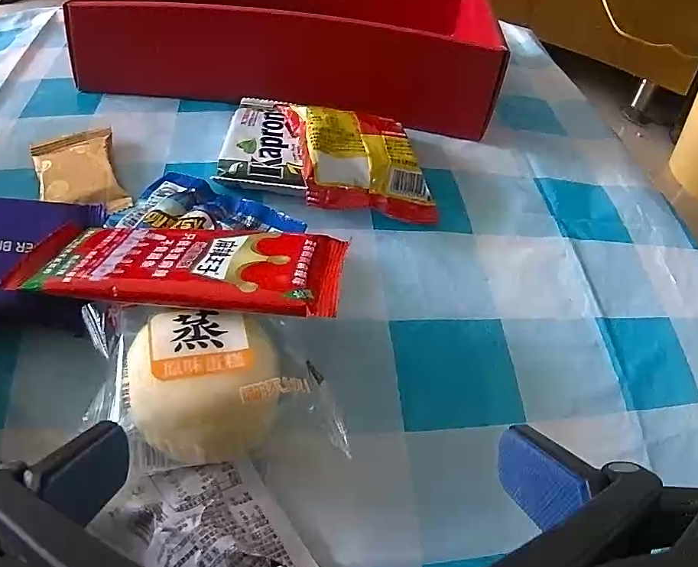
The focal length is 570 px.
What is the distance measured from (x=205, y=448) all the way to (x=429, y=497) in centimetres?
8.3

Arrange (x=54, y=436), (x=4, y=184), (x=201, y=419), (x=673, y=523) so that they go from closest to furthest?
1. (x=673, y=523)
2. (x=201, y=419)
3. (x=54, y=436)
4. (x=4, y=184)

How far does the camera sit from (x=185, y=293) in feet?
0.610

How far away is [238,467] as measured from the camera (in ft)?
0.621

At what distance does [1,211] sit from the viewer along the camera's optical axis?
0.228 m

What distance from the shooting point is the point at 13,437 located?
18.8cm

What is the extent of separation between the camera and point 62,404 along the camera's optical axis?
0.662ft

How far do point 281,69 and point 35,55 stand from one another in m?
0.219

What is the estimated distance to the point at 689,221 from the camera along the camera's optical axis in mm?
883

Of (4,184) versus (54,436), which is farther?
(4,184)

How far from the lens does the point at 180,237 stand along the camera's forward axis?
22.5 centimetres

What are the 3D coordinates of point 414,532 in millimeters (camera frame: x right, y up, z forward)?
(24, -88, 186)

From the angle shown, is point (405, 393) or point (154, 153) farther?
point (154, 153)

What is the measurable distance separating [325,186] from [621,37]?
0.911 metres

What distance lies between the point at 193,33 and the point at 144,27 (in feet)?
0.106

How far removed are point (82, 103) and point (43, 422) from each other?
0.231 m

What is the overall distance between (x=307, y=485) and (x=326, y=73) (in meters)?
0.242

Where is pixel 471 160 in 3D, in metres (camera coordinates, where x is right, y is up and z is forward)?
(0.076, 0.076, 0.341)

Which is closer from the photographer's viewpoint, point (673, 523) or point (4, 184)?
point (673, 523)

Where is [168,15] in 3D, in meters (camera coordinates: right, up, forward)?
(-0.107, 0.163, 0.304)

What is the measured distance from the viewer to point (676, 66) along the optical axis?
889 millimetres

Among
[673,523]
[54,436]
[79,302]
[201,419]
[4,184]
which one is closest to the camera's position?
[673,523]

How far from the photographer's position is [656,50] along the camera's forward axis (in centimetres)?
87.8
